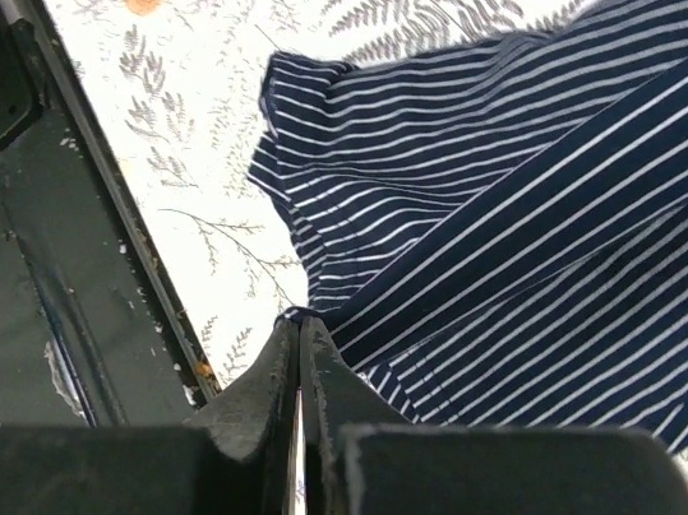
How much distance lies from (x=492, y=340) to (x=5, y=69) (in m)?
0.321

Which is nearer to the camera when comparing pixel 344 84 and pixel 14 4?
pixel 344 84

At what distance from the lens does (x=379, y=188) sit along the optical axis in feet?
0.802

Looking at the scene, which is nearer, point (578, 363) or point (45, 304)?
point (578, 363)

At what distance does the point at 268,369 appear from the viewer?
10.4 cm

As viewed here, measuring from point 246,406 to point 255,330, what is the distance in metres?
0.182

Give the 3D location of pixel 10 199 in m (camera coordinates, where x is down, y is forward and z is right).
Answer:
(-0.035, 0.318, -0.201)

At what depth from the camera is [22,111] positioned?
0.315 metres

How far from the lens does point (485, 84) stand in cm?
24.2

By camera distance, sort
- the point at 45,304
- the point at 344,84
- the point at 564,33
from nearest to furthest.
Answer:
the point at 564,33 → the point at 344,84 → the point at 45,304

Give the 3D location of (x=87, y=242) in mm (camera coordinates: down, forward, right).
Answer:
(-8, 299, -144)

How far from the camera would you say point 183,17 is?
0.299m

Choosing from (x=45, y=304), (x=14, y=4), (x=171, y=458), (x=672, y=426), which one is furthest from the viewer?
(x=14, y=4)

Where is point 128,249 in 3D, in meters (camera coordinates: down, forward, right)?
(-0.004, 0.292, -0.117)

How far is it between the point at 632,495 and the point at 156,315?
0.275 m

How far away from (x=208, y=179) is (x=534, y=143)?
0.156 m

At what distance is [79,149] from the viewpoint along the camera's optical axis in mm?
309

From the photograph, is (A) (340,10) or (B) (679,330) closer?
(B) (679,330)

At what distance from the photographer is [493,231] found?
156mm

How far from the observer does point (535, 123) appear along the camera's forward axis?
23.3 cm

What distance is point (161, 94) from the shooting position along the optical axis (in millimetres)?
297
